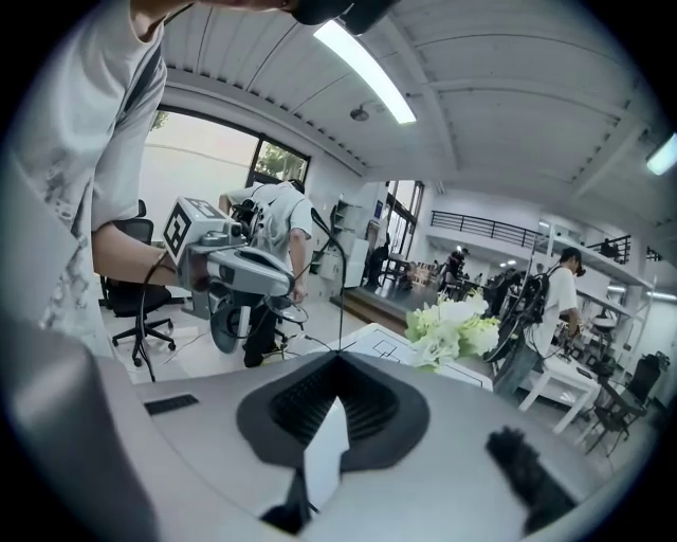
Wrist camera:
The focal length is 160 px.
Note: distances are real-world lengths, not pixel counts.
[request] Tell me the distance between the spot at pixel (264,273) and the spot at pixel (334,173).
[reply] 3.18 meters
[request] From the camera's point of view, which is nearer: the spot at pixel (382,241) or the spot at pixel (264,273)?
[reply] the spot at pixel (264,273)
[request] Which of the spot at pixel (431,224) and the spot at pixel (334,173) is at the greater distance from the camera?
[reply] the spot at pixel (431,224)
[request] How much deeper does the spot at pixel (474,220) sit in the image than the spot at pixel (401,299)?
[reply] 0.53 meters
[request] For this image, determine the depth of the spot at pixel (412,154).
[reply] 2.19 meters
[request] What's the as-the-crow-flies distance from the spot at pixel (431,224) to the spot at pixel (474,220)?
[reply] 1.36 meters
